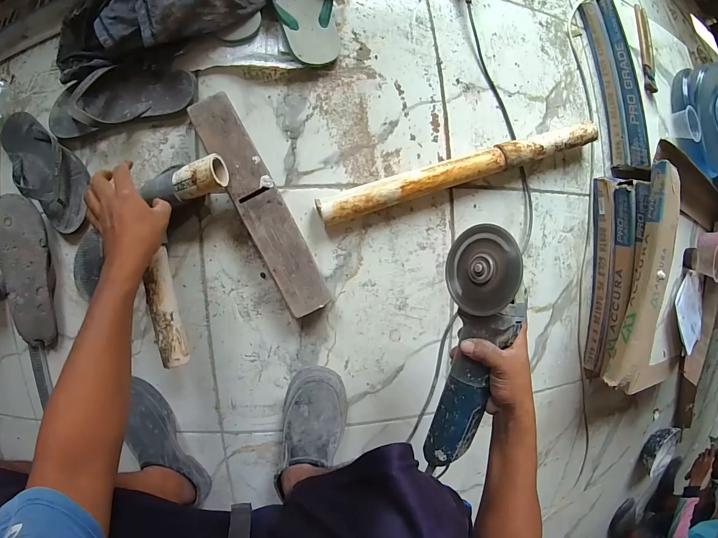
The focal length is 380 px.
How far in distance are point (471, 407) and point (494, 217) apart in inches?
13.93

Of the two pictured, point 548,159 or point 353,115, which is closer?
point 353,115

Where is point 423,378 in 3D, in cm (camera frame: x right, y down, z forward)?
(11.7, 18.9, 63.3)

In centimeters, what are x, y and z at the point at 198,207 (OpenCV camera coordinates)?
(-23.6, -9.4, 51.9)

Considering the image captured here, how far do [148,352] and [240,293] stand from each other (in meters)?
0.188

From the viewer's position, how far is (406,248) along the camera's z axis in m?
0.600

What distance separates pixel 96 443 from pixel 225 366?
32.6cm

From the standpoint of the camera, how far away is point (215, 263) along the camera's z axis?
0.536 m

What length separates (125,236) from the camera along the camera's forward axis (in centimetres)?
33.9

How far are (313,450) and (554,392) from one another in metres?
0.541

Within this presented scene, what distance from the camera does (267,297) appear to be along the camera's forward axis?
559 mm

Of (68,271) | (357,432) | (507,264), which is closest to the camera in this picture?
(507,264)

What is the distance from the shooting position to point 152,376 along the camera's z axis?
528 millimetres

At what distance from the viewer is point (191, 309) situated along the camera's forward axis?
1.758 feet

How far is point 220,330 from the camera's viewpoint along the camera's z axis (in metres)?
0.550

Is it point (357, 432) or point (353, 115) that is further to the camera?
point (357, 432)

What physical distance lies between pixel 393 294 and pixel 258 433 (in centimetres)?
33.2

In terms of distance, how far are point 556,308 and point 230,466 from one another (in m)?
0.698

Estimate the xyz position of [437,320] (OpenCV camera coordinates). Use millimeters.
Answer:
(135, 85, 628)

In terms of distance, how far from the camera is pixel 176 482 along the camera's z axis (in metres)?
0.471

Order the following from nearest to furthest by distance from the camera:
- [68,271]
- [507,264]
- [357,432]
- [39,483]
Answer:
[39,483] → [507,264] → [68,271] → [357,432]

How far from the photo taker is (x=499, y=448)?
38.9 centimetres

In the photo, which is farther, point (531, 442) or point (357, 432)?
point (357, 432)
